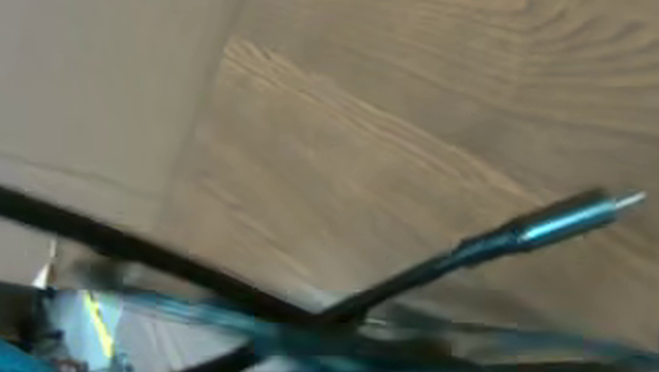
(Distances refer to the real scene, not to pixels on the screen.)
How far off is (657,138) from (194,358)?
1.830 feet

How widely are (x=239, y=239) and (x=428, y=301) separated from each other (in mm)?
301

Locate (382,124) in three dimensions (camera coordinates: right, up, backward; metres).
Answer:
(0.049, 0.054, -0.585)

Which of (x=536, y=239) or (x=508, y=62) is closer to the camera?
(x=536, y=239)

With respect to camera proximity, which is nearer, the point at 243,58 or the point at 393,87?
the point at 393,87

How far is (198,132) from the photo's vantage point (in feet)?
2.913

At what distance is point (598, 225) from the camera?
38.7cm

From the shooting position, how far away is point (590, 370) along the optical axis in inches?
14.56

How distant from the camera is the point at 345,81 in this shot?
0.646 m

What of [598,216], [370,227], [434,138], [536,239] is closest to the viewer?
[598,216]

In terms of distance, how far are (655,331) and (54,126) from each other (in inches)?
28.55

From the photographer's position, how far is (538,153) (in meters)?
0.437

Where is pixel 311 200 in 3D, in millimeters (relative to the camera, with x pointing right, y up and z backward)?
(-14, -14, -648)

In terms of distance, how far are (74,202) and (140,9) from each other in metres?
0.252

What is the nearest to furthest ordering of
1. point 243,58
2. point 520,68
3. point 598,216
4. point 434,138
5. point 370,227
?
point 598,216
point 520,68
point 434,138
point 370,227
point 243,58

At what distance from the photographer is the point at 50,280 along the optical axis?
90.5cm

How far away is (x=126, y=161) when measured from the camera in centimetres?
89.9

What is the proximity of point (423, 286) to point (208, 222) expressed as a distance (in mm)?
375

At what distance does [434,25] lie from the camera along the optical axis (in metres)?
0.559

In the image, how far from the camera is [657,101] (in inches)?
14.66

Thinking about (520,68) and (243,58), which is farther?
(243,58)

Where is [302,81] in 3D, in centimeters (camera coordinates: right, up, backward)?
(-2.4, 10.9, -71.0)

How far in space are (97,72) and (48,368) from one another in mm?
3049
